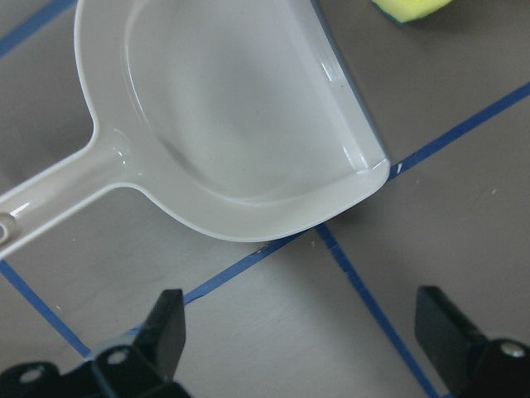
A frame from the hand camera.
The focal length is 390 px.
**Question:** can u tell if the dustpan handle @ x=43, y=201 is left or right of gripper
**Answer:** left

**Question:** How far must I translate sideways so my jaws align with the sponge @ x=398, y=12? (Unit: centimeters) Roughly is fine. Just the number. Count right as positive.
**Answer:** 8

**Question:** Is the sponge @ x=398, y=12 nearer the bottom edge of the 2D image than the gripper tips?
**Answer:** no

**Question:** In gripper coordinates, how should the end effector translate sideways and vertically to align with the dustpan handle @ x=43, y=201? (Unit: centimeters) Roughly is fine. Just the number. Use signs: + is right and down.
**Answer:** (-15, -2)

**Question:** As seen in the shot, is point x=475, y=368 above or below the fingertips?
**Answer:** below

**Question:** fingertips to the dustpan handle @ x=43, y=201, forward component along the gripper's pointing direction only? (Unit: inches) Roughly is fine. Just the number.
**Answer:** 3

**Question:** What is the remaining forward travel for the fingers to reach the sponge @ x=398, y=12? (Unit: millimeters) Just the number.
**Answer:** 153

